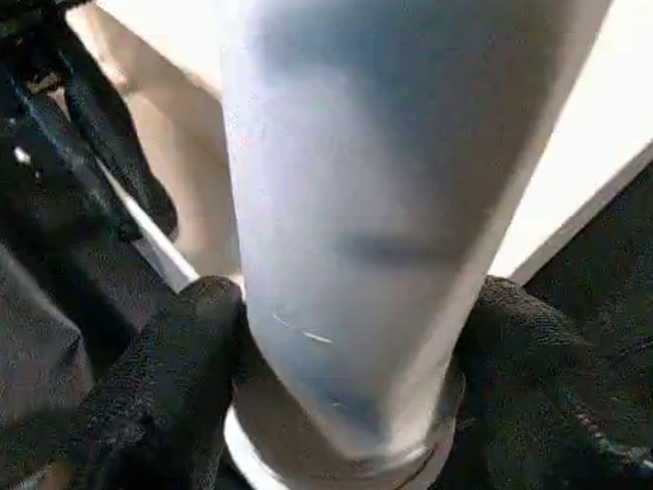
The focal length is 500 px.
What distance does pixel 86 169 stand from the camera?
0.182 meters

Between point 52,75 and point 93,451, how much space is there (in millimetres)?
177

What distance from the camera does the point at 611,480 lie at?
0.204ft

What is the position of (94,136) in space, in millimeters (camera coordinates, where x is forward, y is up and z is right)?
(189, 42, -89)

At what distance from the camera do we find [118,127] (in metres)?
0.193

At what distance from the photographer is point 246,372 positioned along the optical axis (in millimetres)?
90

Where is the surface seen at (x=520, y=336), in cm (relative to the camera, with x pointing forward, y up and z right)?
(8.2, -1.5, 3.1)

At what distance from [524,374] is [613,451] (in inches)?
0.67

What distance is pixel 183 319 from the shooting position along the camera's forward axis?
0.273 feet

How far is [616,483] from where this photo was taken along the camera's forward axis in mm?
62

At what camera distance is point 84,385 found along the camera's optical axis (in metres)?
0.164

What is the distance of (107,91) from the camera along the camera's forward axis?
195mm
